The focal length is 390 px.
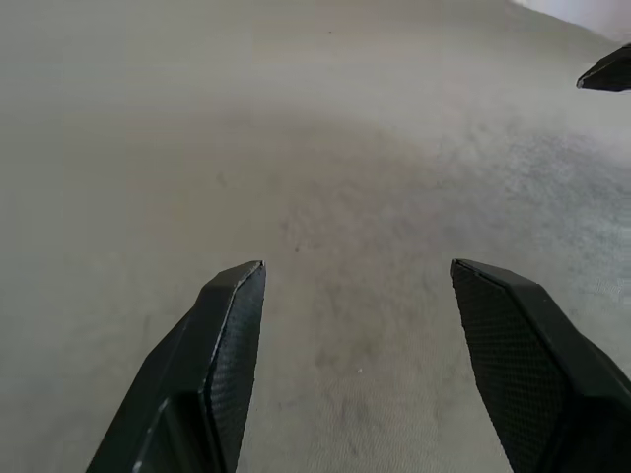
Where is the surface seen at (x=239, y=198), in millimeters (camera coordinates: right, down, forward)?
(-46, -25, 233)

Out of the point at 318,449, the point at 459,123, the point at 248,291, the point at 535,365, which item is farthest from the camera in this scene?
the point at 459,123

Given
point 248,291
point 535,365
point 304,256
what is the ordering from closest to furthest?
point 535,365 < point 248,291 < point 304,256

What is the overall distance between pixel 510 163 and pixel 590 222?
0.234ft

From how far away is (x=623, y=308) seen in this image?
22.3 cm

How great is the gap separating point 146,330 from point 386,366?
0.350ft

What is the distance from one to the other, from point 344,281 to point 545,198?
18.1 centimetres

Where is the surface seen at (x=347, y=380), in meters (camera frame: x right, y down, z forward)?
(0.014, 0.062, 0.169)

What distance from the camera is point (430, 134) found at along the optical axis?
310 millimetres

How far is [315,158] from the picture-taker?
26.4 centimetres

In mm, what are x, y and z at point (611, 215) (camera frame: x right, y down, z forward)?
(219, -18, 283)

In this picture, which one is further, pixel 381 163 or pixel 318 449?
pixel 381 163

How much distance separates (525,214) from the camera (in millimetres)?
268

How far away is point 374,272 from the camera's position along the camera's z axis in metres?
0.213

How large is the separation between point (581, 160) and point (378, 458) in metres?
0.308

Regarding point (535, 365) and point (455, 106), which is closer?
point (535, 365)

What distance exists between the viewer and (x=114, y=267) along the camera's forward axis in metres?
0.184

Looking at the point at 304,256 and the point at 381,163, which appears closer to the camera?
the point at 304,256

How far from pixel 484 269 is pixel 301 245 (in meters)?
0.135

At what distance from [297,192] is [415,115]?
14.7 centimetres

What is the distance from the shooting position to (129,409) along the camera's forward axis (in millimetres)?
58

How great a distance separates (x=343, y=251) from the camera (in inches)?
8.61

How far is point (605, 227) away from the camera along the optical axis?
27.3cm
